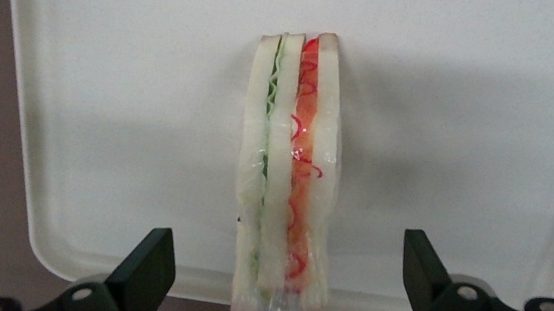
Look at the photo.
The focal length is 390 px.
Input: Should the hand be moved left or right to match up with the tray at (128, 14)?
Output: Left.
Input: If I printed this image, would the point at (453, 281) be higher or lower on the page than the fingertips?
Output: Lower.
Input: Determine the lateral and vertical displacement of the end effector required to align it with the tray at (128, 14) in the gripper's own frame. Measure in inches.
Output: Left 4.1 in, then up 3.8 in.
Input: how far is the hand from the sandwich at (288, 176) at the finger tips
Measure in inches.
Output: 1.2 in.
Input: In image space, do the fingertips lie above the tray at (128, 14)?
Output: No.
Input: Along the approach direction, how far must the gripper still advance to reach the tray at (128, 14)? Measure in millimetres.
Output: 91 mm.
